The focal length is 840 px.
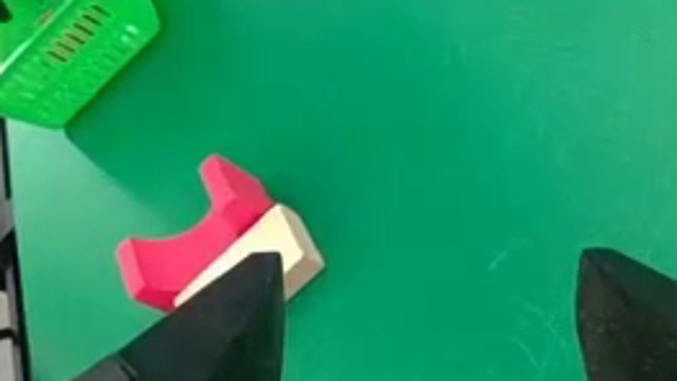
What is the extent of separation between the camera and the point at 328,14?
0.384m

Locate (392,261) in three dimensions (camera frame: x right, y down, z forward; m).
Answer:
(0.020, 0.025, 0.305)

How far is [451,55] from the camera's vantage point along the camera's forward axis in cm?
32.6

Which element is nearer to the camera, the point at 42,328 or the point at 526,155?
the point at 526,155

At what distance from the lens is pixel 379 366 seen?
291mm

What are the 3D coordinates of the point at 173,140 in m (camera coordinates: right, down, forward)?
(-0.083, -0.026, 0.420)

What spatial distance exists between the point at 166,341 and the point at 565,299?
199 mm

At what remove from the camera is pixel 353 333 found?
303mm

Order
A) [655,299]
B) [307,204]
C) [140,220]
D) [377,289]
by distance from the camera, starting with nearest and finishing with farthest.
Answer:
[655,299]
[377,289]
[307,204]
[140,220]

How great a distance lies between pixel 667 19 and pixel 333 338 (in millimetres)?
161

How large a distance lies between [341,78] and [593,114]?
122 millimetres

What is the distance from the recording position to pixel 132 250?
1.104ft

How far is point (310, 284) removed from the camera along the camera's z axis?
1.071 feet

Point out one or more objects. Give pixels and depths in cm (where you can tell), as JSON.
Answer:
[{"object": "tan bar", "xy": [284, 245]}, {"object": "red arch", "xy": [184, 245], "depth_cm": 33.6}]

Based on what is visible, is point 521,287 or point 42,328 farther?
point 42,328

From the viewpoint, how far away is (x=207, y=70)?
1.404ft

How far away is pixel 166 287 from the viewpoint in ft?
1.083

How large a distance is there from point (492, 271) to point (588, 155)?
0.049 m
